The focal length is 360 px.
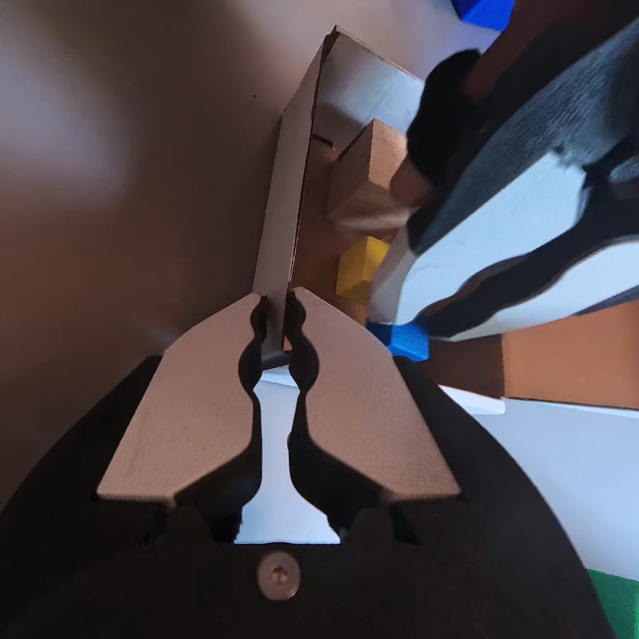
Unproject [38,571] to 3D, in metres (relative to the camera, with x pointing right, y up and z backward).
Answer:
(-0.041, -0.037, -0.049)

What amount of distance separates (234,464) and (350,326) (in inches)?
2.17

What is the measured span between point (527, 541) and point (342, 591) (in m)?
0.032

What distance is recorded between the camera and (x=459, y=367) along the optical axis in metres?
0.189

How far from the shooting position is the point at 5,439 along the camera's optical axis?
0.112 meters

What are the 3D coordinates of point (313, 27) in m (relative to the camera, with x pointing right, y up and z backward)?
(-0.006, 0.192, -0.239)

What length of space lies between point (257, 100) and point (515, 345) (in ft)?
0.606

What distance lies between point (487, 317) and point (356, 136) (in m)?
0.129

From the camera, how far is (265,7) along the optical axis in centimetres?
22.0

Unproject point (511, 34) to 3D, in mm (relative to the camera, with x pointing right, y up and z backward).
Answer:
(47, 72, -98)

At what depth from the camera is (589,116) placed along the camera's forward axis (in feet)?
0.266

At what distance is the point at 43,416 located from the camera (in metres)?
0.119

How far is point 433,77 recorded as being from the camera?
0.112 metres

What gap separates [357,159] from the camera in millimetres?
185

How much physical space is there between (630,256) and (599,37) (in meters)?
0.068

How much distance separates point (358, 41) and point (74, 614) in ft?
0.695

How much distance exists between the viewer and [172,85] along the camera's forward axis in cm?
17.5

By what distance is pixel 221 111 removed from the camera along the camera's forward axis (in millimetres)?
187
